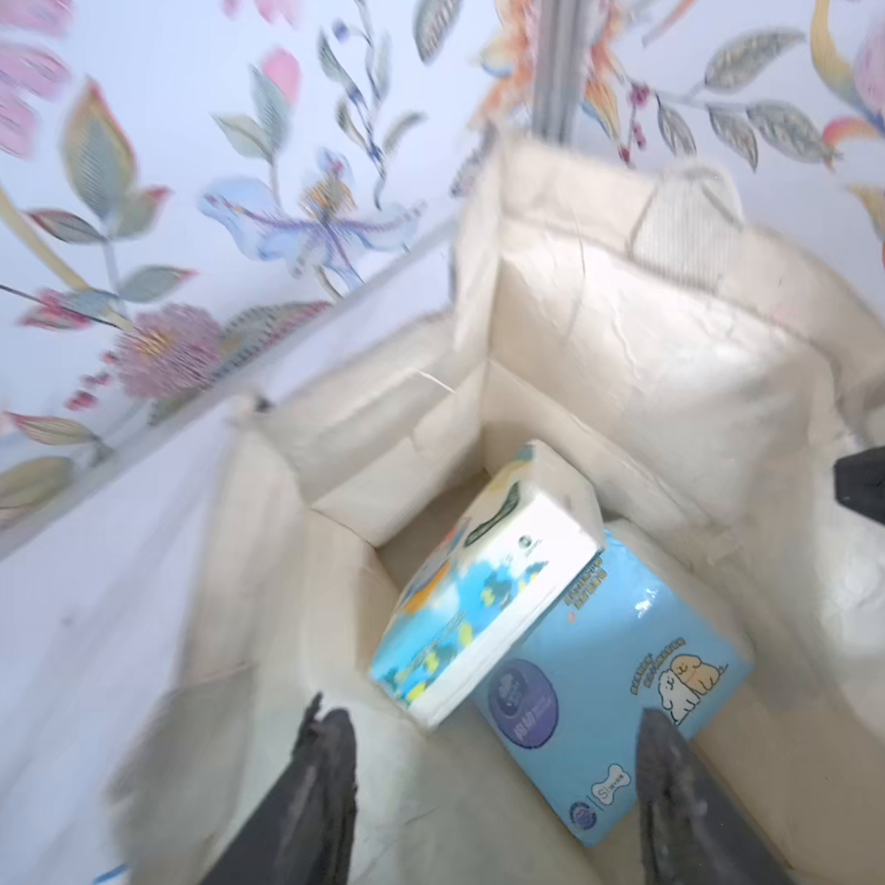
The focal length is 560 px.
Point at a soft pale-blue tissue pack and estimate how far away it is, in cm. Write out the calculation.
Location: (639, 641)
Endpoints: (531, 779), (696, 578)
Size in the image = √((696 − 531)² + (779 − 578)²) = 260 px
Actual size ≈ 13.8 cm
Depth = focal length × actual size / size in the image = 560 × 13.8 / 260 = 29.7 cm
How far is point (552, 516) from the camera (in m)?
0.273
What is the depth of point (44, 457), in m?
0.442
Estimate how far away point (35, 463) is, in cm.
43.8
